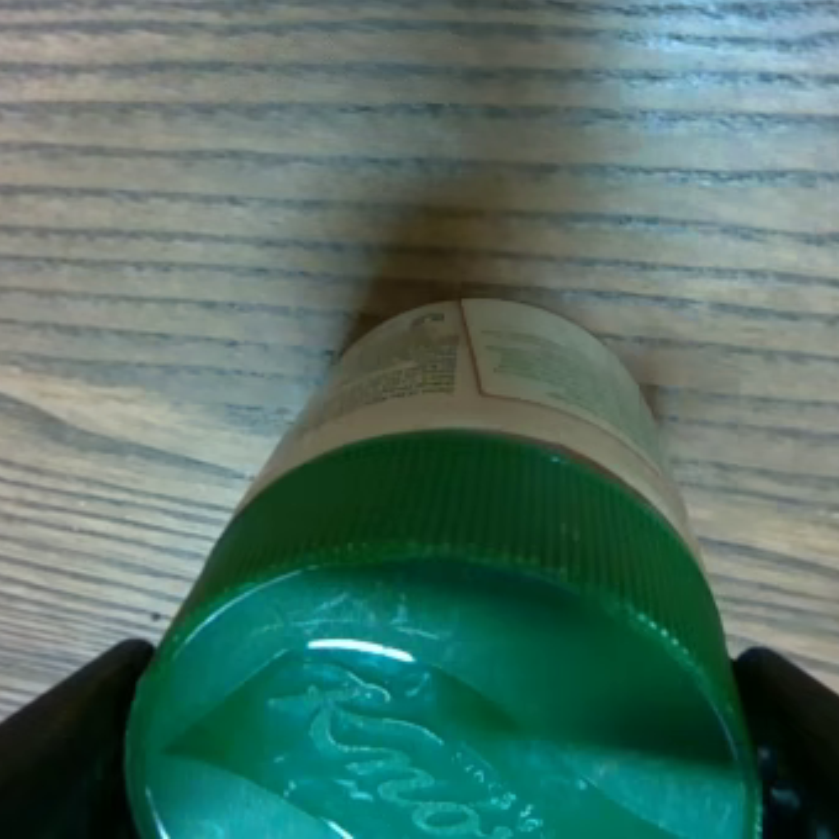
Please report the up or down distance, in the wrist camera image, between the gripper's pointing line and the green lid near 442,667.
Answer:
up by 19mm
